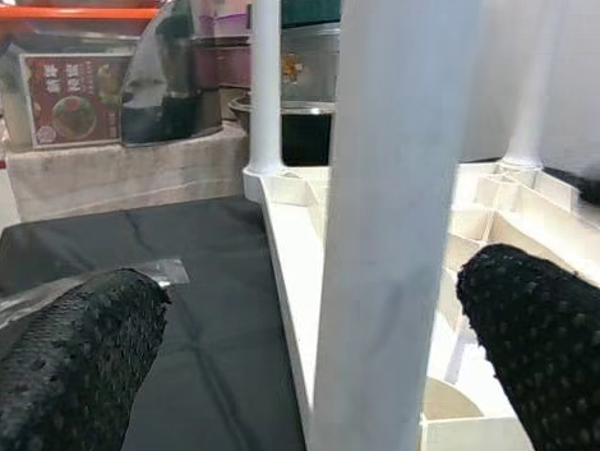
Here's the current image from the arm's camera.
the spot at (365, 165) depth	12.5 cm
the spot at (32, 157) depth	107.9 cm
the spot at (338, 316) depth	14.0 cm
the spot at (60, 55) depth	106.7 cm
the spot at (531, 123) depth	67.1 cm
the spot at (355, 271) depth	13.3 cm
